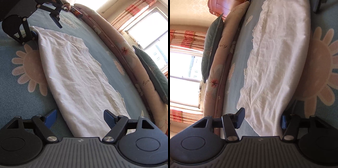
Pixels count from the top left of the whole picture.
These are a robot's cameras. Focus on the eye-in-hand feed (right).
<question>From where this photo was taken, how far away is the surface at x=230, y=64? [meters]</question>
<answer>It's 0.817 m away.</answer>
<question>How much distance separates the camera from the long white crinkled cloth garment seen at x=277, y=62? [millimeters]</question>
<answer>185 mm, roughly.</answer>
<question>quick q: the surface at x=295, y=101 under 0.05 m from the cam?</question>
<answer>Nope</answer>
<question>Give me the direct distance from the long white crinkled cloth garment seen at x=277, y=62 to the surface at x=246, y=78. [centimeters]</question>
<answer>It comes to 18.1 cm.</answer>
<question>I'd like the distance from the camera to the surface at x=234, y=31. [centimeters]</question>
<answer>It's 79.1 cm away.</answer>
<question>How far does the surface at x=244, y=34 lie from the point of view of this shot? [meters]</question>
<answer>0.583 m or so.</answer>
